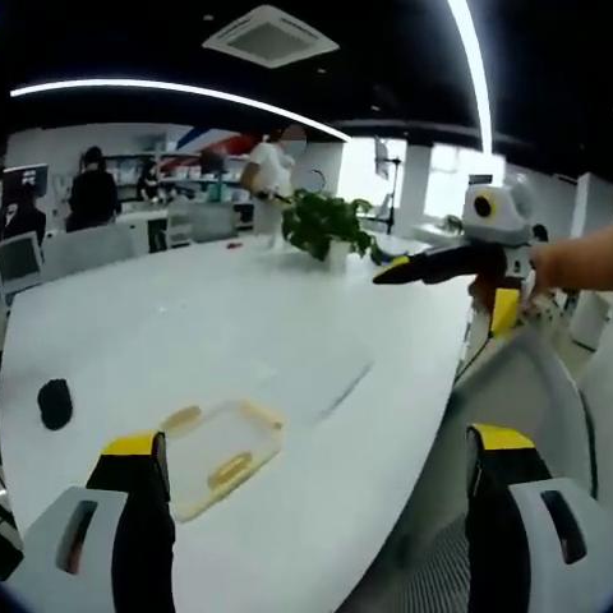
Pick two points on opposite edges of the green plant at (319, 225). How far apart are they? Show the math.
Physical size ~ 30.9 cm
Endpoints: (282, 221), (367, 232)
Size in the image = sqrt((367 - 282)**2 + (232 - 221)**2) = 86 px
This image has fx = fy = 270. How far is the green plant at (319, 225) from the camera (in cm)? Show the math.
Distance from the camera = focal length * physical size / size in the image = 270 * 30.9 / 86 = 97.0 cm
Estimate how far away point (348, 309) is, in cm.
68.5
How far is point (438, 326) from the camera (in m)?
0.65
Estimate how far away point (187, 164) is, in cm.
427.3
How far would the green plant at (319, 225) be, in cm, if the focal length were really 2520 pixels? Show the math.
Distance from the camera = focal length * physical size / size in the image = 2520 * 30.9 / 86 = 905.4 cm
